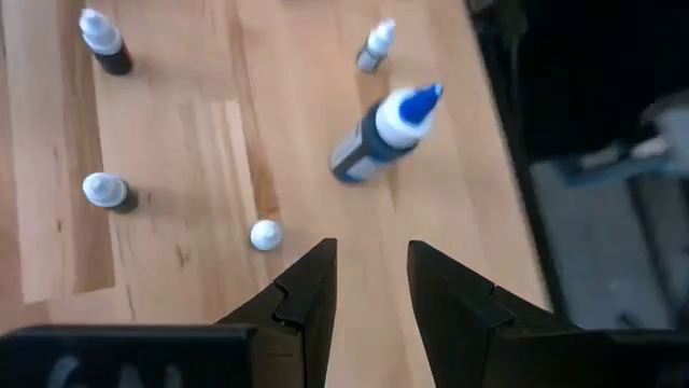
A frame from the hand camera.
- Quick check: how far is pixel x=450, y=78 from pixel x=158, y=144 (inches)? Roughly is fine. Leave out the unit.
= 10
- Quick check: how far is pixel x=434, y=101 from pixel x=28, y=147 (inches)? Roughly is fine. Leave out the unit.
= 9
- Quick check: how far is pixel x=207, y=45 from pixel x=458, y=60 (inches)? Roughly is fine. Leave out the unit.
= 9
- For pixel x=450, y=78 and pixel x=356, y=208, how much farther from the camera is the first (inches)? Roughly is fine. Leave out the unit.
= 2
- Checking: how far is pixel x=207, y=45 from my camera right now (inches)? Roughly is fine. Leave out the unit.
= 10
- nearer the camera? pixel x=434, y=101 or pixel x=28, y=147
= pixel x=434, y=101
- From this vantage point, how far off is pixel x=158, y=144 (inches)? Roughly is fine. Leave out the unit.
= 9
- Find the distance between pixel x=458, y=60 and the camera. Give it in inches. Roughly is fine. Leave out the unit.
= 13
